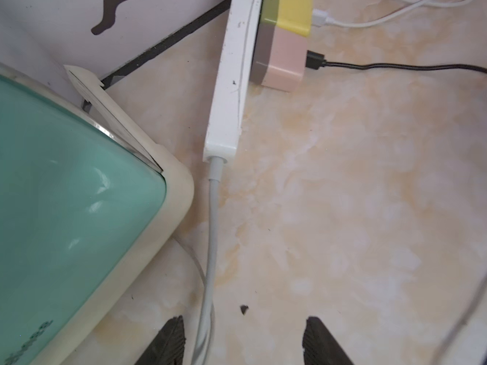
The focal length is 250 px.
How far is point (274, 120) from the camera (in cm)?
22.4
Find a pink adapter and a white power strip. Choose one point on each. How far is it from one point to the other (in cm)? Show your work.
Pink adapter: pixel (283, 60), depth ≈ 20.5 cm
White power strip: pixel (229, 84), depth ≈ 18.8 cm
Offset in the image plane ≈ 5.1 cm
Depth offset = 20.5 − 18.8 = 1.7 cm
Distance = √(offset in the image plane² + depth offset²) = √(5.1² + 1.7²) = 5.4 cm
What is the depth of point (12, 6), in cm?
20.4
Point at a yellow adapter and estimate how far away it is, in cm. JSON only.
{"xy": [292, 9], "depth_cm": 21.3}
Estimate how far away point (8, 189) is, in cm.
8.8
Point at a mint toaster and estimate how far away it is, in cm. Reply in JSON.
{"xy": [0, 212], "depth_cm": 9.0}
